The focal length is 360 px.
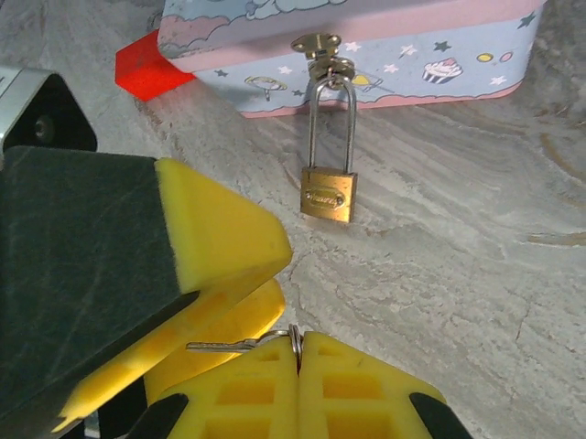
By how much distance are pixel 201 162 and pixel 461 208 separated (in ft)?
0.56

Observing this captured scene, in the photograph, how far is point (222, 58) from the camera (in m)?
0.17

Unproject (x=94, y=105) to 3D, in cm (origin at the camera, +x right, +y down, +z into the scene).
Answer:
(-18.2, -10.5, 32.4)

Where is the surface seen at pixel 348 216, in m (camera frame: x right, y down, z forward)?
(0.028, -0.002, 0.188)

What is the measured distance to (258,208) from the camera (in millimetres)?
97

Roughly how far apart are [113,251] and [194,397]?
1.24 inches

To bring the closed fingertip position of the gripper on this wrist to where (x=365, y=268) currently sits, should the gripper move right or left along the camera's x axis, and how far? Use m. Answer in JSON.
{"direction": "right", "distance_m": 0.037}

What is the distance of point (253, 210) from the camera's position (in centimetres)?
9.5

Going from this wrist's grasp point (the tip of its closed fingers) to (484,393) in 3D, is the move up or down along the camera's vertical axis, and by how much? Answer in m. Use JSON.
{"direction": "down", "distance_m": 0.041}

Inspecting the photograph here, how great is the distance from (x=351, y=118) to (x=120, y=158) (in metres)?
0.12

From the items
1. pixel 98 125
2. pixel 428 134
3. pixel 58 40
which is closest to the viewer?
pixel 428 134

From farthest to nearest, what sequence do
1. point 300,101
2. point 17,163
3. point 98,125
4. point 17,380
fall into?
point 98,125 > point 300,101 > point 17,163 > point 17,380

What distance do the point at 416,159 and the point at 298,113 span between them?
8.1 cm

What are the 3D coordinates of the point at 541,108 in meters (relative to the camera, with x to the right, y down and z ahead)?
(0.118, -0.053, 0.169)

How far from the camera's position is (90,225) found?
0.07 metres

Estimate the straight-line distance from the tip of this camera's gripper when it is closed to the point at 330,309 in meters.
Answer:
0.10

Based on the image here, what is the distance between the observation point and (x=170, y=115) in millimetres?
277

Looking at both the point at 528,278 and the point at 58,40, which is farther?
the point at 58,40

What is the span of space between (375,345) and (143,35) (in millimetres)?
318

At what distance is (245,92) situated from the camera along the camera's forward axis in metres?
0.21

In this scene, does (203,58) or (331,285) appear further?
(331,285)

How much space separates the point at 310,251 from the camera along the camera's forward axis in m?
0.20

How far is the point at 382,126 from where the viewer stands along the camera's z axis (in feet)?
0.66

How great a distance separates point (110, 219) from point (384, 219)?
0.14 metres

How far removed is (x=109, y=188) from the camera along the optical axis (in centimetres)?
7.6

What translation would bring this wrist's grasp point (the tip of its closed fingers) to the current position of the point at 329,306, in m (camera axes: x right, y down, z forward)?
(0.018, 0.012, 0.100)
